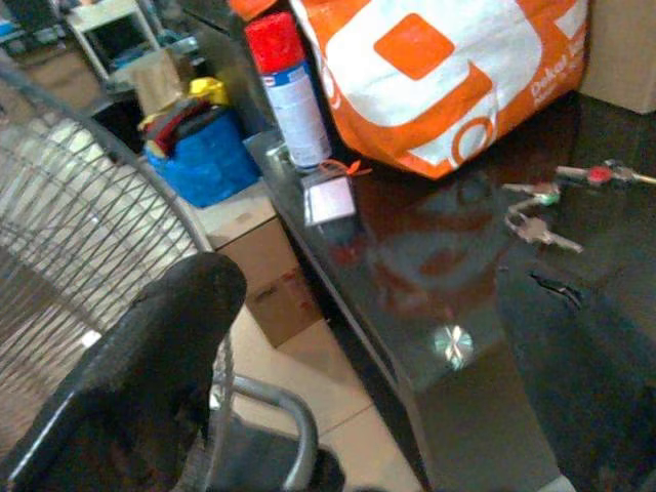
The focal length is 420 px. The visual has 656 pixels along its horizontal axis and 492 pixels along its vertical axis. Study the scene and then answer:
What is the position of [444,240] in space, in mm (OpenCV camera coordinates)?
(111, -7, 404)

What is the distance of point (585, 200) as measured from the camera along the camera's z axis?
15.03 inches

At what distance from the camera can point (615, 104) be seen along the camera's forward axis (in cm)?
47.6

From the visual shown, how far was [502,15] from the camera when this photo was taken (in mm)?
388

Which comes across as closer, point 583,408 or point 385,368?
point 583,408

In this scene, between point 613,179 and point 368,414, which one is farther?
point 368,414

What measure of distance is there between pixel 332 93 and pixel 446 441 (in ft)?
1.192

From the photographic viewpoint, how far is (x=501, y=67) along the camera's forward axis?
41.6cm

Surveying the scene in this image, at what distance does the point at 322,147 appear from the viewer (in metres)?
0.543

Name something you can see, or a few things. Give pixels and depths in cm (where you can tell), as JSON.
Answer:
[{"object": "orange tie", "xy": [354, 168]}, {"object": "red cap", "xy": [275, 42], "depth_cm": 44.9}, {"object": "low glossy black table", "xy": [483, 379]}]

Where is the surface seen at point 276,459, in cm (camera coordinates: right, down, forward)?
(-5.1, 19.8, 38.3)

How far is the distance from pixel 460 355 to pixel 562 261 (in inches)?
4.72

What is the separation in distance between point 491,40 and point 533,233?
0.628ft

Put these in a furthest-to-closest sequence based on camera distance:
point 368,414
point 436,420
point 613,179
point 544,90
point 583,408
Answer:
point 368,414, point 544,90, point 613,179, point 436,420, point 583,408

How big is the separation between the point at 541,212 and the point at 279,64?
31.8 centimetres

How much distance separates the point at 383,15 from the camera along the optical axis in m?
0.370

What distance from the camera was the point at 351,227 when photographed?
0.465 metres

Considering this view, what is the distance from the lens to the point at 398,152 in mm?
443
